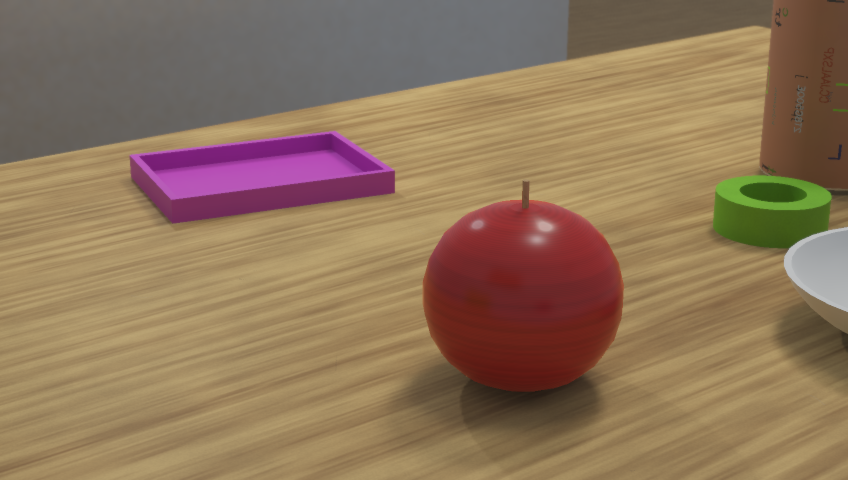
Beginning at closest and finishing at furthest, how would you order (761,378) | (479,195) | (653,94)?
(761,378)
(479,195)
(653,94)

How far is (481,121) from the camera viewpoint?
0.875m

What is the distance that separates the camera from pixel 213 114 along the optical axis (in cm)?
113.7

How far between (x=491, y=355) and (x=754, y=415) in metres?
0.097

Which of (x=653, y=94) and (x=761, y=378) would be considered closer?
(x=761, y=378)

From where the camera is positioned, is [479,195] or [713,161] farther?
[713,161]

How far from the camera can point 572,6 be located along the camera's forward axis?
15.955 feet

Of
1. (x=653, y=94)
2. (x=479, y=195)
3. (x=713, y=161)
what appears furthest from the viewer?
(x=653, y=94)

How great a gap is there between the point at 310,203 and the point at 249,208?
33 millimetres

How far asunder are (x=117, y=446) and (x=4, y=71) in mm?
611

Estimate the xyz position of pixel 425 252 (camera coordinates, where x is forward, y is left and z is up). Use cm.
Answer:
(65.2, -0.1, -0.6)

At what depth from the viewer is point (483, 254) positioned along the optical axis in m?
0.484

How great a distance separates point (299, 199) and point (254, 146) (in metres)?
0.082

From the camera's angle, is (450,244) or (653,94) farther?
(653,94)

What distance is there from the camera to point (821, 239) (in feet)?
1.968

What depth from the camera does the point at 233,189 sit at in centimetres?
70.1

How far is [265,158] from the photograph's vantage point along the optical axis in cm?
78.6

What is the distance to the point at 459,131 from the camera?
33.58 inches

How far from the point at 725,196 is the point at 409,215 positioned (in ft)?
0.511

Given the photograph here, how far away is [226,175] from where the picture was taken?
756 millimetres

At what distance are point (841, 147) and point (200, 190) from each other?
334 mm

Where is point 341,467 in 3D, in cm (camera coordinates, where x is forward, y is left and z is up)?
(46.0, 2.7, -7.5)

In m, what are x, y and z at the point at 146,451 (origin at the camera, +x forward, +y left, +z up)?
(0.470, 0.093, -0.071)
